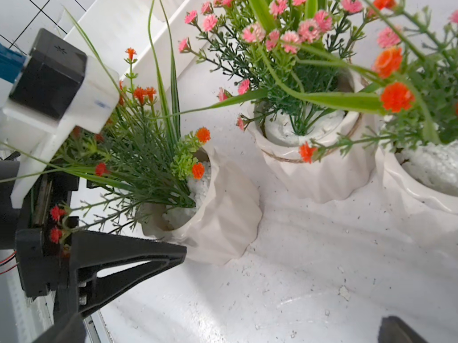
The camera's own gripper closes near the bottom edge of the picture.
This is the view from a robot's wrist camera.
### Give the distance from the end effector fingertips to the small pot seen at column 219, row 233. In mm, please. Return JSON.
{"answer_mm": 137}

